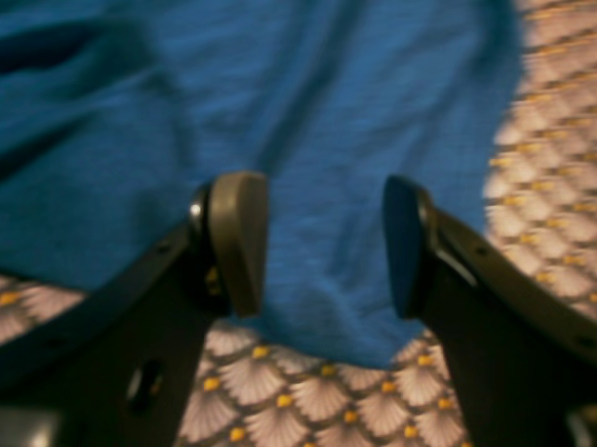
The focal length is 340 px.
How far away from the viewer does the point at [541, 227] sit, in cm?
22.2
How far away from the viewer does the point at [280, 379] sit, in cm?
17.8
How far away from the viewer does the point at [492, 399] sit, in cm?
6.5
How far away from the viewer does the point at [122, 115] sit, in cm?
17.5
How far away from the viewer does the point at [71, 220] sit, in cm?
16.4
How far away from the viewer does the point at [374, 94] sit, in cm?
20.3
